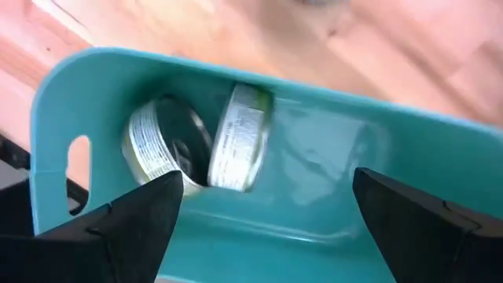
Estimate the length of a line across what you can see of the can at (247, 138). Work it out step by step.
Actual size ≈ 3.6 cm
Endpoints: (217, 132), (266, 143)
Apparent size = √((266 - 217)² + (143 - 132)²) = 50 px
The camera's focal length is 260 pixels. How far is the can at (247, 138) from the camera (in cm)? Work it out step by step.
Distance = focal length · actual size / apparent size = 260 · 3.6 / 50 = 18.7 cm
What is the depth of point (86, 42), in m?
0.235
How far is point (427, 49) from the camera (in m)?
0.221
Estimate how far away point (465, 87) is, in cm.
22.9
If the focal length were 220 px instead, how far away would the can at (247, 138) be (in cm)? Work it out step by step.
Distance = focal length · actual size / apparent size = 220 · 3.6 / 50 = 15.8 cm
